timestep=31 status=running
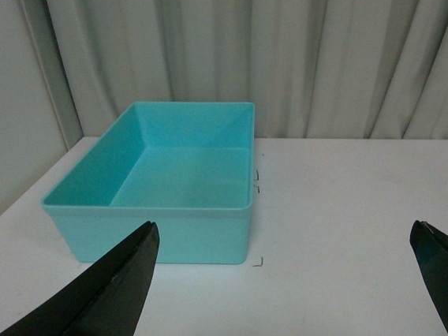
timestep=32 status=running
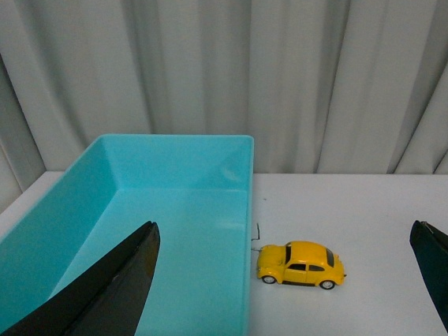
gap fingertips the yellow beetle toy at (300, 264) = 28.6 cm
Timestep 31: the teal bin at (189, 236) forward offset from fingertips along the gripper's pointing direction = 19.4 cm
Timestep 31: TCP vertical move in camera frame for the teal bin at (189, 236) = down
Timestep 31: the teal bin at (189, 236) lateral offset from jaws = left 8.1 cm
